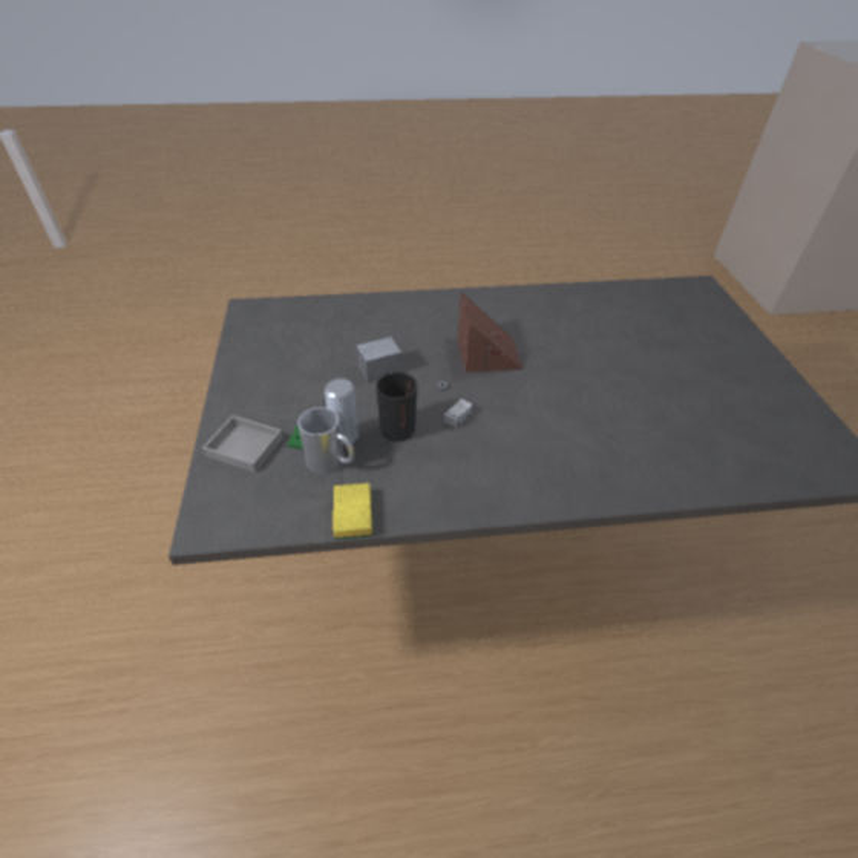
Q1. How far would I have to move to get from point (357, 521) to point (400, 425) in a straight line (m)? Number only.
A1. 0.222

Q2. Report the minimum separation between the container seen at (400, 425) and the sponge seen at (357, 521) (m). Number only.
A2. 0.132

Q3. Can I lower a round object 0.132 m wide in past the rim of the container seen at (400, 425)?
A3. no

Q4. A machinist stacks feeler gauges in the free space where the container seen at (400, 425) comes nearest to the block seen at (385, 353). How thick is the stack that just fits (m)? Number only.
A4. 0.123

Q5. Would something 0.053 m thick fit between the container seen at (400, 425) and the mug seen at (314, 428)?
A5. yes

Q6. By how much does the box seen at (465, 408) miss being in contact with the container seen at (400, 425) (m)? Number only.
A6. 0.061

